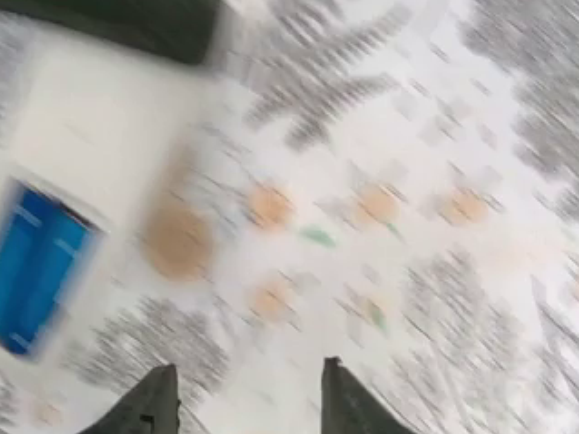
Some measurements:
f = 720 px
What distance separates point (360, 133) from the camera? (in cm)
Answer: 29.1 cm
Say which is more distant from the camera: point (146, 37) or point (447, 126).
Answer: point (447, 126)
How far does the camera sit from point (356, 180)? (in cm)
Answer: 29.0 cm
How far does point (15, 416) lie from the point of view of this shot? (in cm)
Answer: 28.9 cm
Q: distance between point (447, 126) and point (15, 416)? (in cm)
Answer: 21.4 cm
